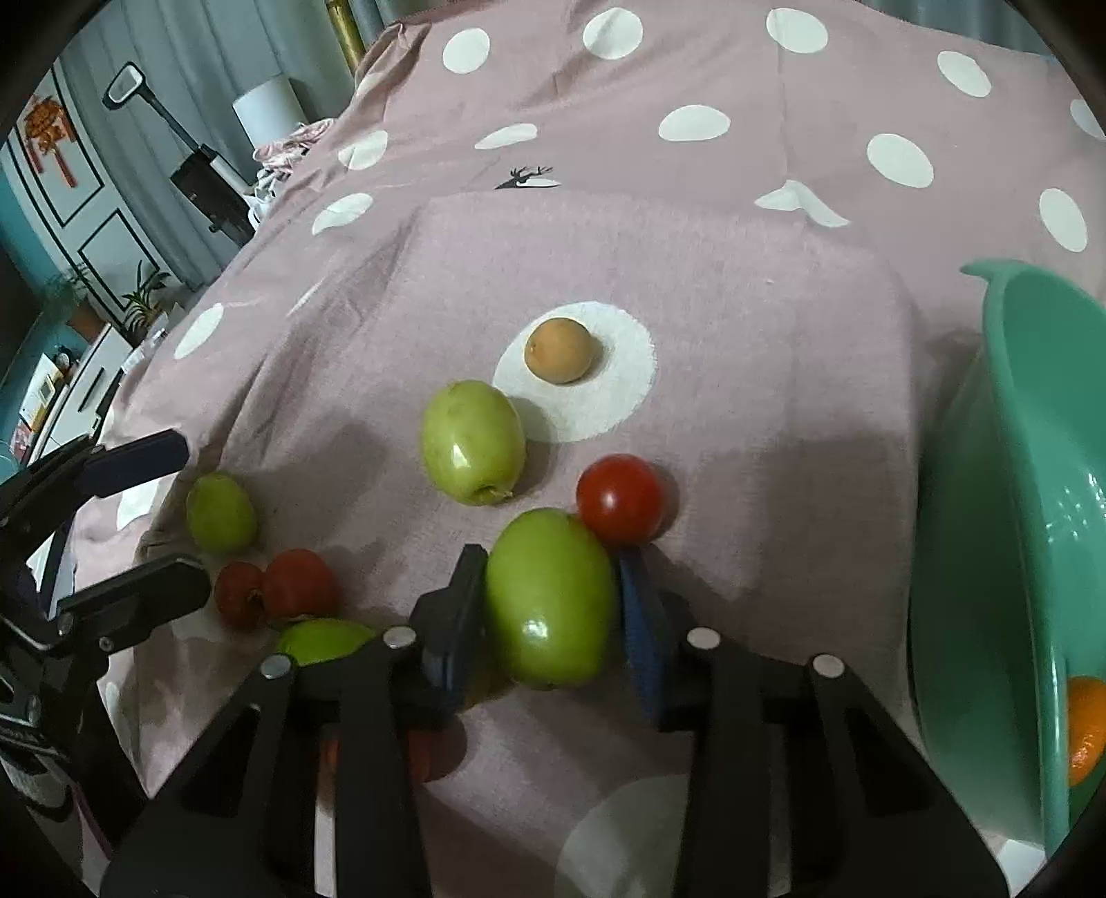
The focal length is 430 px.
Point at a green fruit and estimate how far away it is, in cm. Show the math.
Position in the image: (551, 575)
Endpoints: (486, 597), (616, 597)
Size in the image = 616 - 486 = 130 px
Real size ~ 3.2 cm
Distance = focal length * real size / size in the image = 430 * 3.2 / 130 = 10.6 cm
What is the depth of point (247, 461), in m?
0.176
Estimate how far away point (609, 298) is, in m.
0.183
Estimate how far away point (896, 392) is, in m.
0.103
